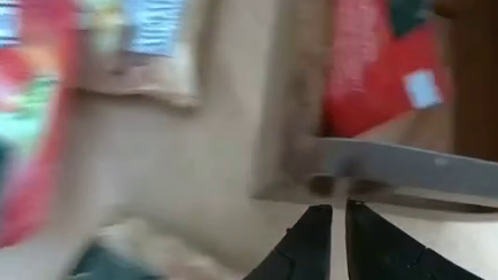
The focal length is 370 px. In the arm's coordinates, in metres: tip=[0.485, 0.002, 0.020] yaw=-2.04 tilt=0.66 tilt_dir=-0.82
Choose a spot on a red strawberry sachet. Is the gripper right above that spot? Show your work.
Red strawberry sachet: pixel (2, 37)
Where the gripper would land: (334, 213)
Error right in the picture ≈ -0.096 m
Error up in the picture ≈ 0.048 m
Picture right, in the arm's axes = (cos(yaw), sin(yaw)) = (cos(-2.04), sin(-2.04)) = (-0.452, -0.892)
Picture up, in the arm's axes = (-sin(yaw), cos(yaw)) = (0.892, -0.452)
Move = error right * picture right + error up * picture up = -0.096 * (-0.452, -0.892) + 0.048 * (0.892, -0.452) = (0.086, 0.064) m
Target = tip + move = (0.485, 0.002) + (0.086, 0.064) = (0.571, 0.066) m
Distance to move = sqrt(0.086^2 + 0.064^2) = 0.107 m
Lined up (within 0.02 m)? 0.107 >= 0.02, so no
